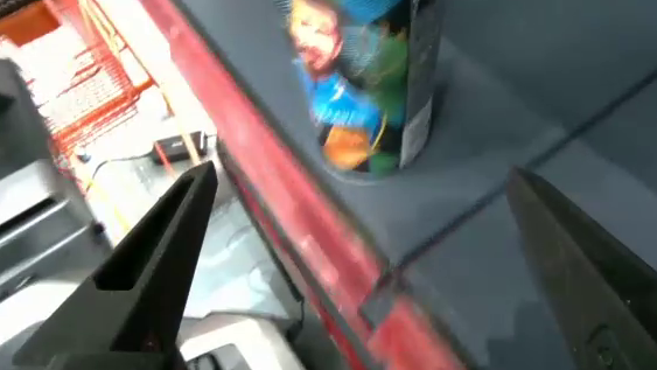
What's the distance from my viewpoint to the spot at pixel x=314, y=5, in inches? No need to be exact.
5

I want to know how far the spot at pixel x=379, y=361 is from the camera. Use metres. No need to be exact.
0.22

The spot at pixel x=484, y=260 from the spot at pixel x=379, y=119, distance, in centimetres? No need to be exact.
9

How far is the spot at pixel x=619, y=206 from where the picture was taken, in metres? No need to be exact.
0.20

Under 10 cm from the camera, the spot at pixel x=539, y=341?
no

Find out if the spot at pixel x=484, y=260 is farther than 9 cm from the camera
yes

